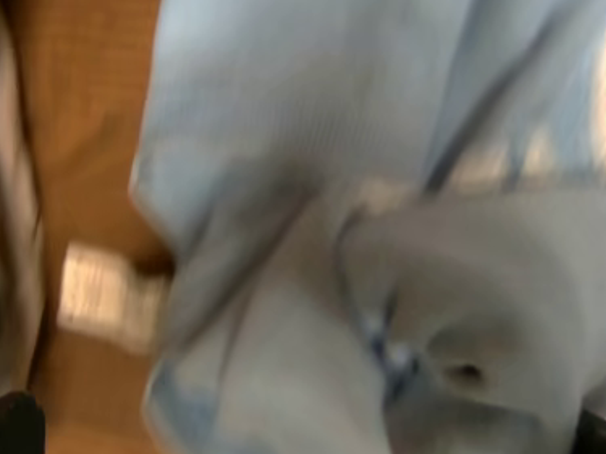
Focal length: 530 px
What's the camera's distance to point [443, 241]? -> About 6.1 inches.
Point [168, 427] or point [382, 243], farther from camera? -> My answer is point [168, 427].
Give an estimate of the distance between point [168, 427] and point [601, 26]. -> I get 7.4 inches.
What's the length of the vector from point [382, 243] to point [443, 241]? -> Somewhere around 0.7 inches.
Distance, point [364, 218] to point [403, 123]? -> The distance is about 1.2 inches.
